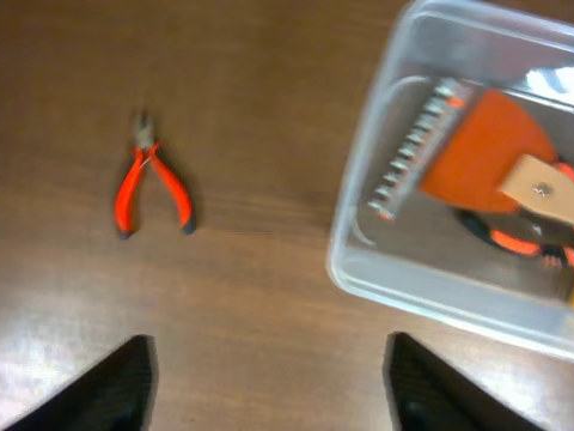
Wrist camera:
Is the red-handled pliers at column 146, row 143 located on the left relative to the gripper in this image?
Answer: yes
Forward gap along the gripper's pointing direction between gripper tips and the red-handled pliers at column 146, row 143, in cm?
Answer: 25.9
